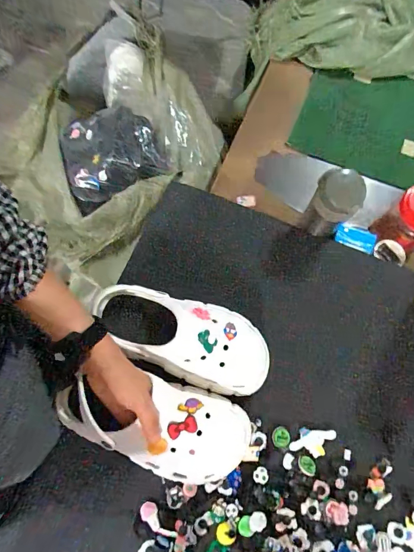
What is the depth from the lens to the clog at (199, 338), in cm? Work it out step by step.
Edge pixels: (92, 308), (269, 366)
Physical span across the line of sight: about 25.3 cm
Span in pixels = sqrt((269 - 92)^2 + (366 - 308)^2) = 186 px
Focal length: about 370 px
Distance from the camera = focal length * physical span / span in pixels = 370 * 25.3 / 186 = 50.3 cm
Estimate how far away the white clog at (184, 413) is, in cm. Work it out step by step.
Edge pixels: (56, 394), (246, 453)
Physical span across the line of sight: about 24.8 cm
Span in pixels = sqrt((246 - 56)^2 + (453 - 394)^2) = 199 px
Distance from the camera = focal length * physical span / span in pixels = 370 * 24.8 / 199 = 46.1 cm
